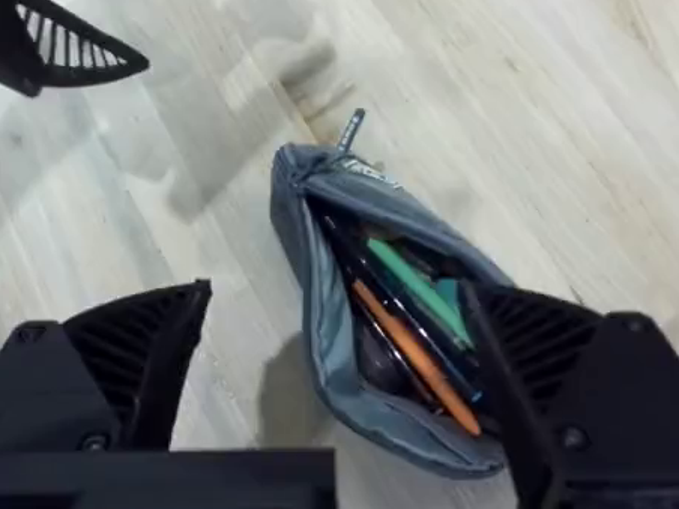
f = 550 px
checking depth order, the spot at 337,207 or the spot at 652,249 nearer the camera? the spot at 337,207
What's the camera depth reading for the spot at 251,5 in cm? 42.5 centimeters
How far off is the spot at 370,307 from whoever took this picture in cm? 34.4 centimeters
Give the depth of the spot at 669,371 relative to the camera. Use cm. 12.2 centimeters
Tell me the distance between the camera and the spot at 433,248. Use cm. 31.5 centimeters
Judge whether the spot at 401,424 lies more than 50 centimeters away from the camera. no
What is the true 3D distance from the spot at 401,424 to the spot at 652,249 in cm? 20.2 centimeters
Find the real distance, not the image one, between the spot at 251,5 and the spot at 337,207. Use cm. 21.5 centimeters
